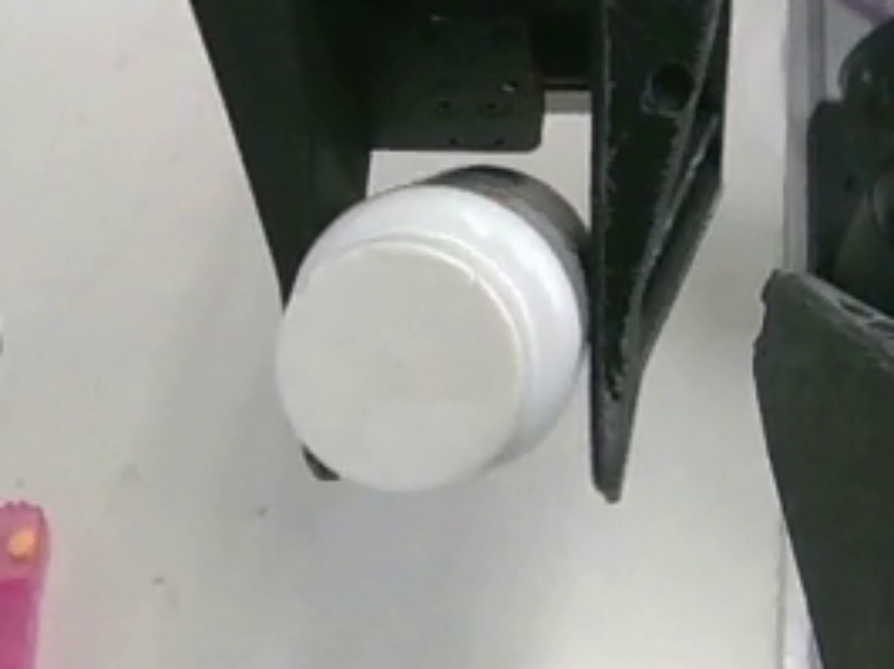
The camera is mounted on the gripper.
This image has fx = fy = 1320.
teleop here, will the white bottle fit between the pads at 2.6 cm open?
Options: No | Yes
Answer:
No
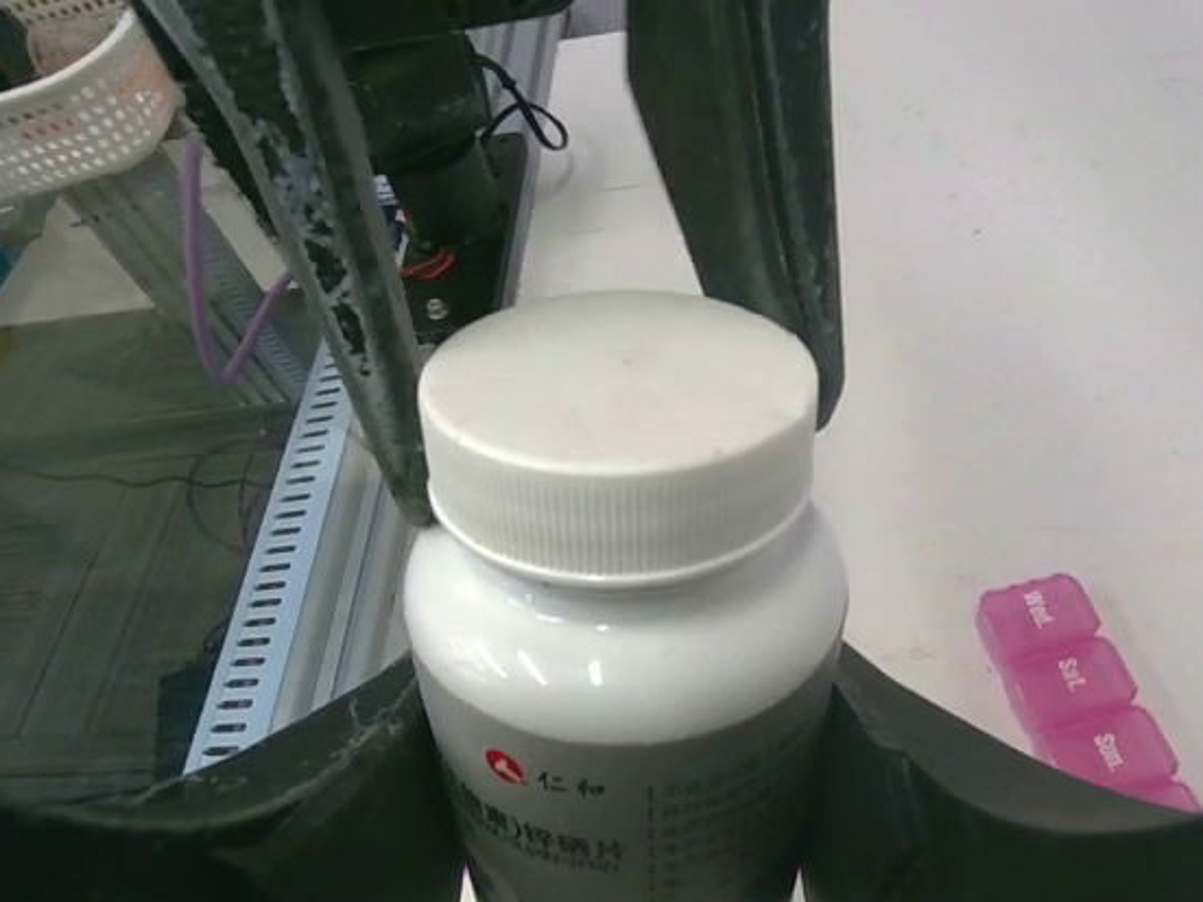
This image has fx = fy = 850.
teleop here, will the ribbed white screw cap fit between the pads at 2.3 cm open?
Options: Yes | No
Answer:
No
